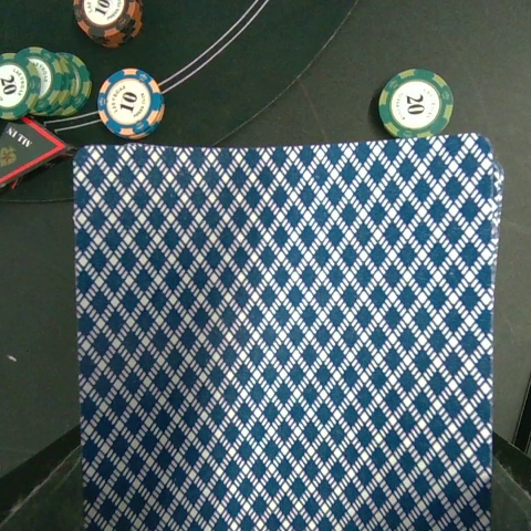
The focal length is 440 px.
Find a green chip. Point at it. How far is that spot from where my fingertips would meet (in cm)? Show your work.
Where the fingertips would meet: pixel (280, 419), depth ≈ 9.6 cm
Green chip: pixel (417, 99), depth ≈ 24.0 cm
Forward = object depth - fingertip depth = 24.0 - 9.6 = 14.4 cm
Right of the fingertips ≈ 7.7 cm
Down from the fingertips ≈ -12.7 cm
Straight-line distance = √(forward² + right² + down²) = √(14.4² + 7.7² + (-12.7)²) = 20.7 cm
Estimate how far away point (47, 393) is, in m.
0.283
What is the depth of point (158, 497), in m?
0.067
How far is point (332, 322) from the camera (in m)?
0.064
